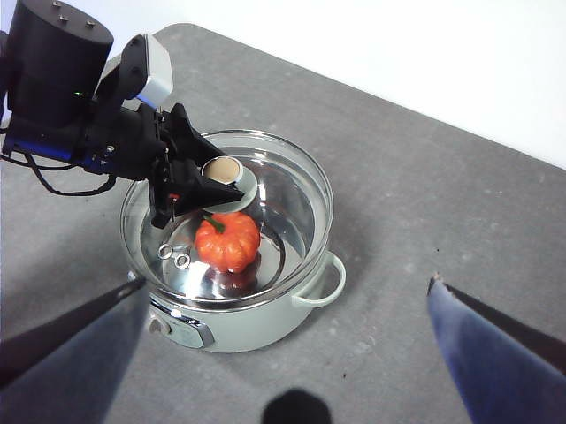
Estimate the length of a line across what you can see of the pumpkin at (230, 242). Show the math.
Real size ≈ 8.0 cm
Edge pixels: (195, 242), (259, 242)
Size in the image = 259 - 195 = 64 px
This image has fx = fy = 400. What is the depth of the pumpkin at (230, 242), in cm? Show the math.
Distance = focal length × real size / size in the image = 400 × 8.0 / 64 = 50.0 cm
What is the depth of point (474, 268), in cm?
58.6
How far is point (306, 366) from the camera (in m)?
0.496
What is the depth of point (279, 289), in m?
0.414
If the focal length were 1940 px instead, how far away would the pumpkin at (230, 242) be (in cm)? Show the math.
Distance = focal length × real size / size in the image = 1940 × 8.0 / 64 = 242.5 cm
